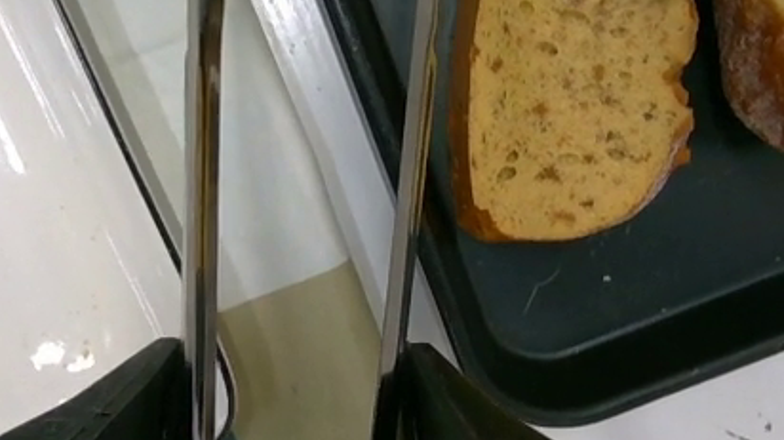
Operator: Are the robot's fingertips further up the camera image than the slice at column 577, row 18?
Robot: no
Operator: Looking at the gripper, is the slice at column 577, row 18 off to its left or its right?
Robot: right
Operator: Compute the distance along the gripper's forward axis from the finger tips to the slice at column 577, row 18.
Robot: 11.1 cm
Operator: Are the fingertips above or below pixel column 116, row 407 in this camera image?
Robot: above
